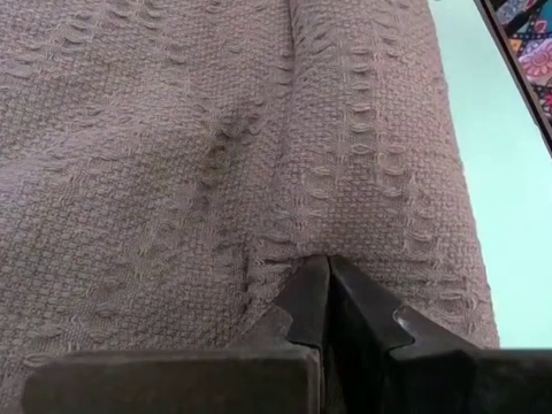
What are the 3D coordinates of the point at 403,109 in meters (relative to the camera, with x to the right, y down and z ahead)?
(0.040, -0.031, 0.116)

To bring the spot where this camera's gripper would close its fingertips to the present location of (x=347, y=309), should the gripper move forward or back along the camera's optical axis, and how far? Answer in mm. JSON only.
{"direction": "back", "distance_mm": 31}

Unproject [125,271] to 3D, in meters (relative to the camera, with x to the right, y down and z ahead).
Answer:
(-0.046, 0.020, 0.115)

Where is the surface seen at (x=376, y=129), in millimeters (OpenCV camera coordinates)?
(30, -23, 111)

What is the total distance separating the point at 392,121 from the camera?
0.113 meters

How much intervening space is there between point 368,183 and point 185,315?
2.62 inches

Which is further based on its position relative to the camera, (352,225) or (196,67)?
(196,67)

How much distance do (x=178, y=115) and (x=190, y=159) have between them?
0.058 ft

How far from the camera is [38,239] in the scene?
4.41 inches

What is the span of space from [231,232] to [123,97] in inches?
2.58

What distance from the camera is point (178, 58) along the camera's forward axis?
5.79 inches

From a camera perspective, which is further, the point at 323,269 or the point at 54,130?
the point at 54,130

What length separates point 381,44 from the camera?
12.5 cm

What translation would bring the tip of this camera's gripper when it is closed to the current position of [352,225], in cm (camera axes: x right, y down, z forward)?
(0.7, -1.5, -0.5)

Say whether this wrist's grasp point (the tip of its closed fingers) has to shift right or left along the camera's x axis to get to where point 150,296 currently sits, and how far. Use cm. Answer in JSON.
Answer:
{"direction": "left", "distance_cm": 5.2}

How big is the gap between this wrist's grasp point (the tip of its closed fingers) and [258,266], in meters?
0.020

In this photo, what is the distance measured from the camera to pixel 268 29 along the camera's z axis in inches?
6.06

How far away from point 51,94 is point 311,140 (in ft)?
0.312

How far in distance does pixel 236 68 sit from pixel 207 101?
0.020m

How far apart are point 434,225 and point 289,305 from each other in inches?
2.07

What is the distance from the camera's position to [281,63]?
0.146 m

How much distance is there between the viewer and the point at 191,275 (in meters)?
0.117

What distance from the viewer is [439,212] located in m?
0.104

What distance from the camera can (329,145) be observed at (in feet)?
0.369

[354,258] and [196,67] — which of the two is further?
[196,67]
